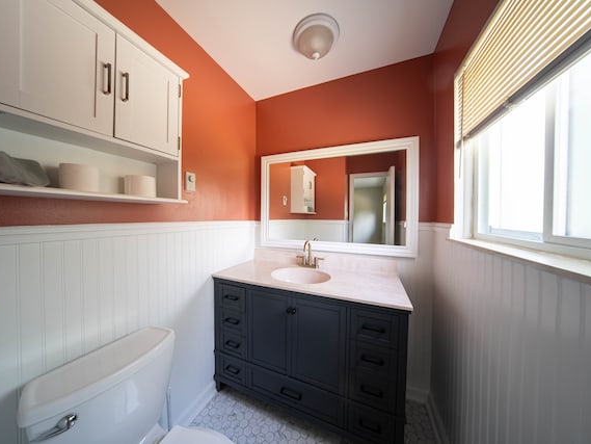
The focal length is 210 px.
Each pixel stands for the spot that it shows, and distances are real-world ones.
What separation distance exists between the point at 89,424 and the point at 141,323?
462mm

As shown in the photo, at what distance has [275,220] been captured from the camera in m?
2.01

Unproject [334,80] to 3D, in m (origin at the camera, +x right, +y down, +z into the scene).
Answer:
(0.33, -1.19, 1.76)

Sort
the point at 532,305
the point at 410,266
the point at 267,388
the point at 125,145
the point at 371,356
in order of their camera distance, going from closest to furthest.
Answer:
the point at 532,305, the point at 125,145, the point at 371,356, the point at 267,388, the point at 410,266

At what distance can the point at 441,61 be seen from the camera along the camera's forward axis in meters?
1.37

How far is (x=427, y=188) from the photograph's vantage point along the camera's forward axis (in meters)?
1.53

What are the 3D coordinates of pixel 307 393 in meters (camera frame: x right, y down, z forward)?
(0.07, 1.01, 1.22)

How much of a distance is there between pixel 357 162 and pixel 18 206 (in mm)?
1848

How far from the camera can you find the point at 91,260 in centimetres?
88

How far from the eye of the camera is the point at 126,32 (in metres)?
0.82

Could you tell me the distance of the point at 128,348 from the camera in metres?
0.88

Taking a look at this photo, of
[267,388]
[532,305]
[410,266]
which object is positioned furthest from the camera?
[410,266]

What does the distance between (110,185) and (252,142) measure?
1302mm

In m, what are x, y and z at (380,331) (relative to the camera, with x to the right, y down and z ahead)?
(0.44, 0.56, 1.09)

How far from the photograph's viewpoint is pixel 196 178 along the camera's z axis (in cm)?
140

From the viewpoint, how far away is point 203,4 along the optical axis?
116cm

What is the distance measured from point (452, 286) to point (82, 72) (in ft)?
6.29

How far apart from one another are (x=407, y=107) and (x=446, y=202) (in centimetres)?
78

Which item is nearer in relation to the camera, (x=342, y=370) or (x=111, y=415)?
(x=111, y=415)

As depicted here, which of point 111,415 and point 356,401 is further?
point 356,401

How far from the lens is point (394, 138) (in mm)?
1594

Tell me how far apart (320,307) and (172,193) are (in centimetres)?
105
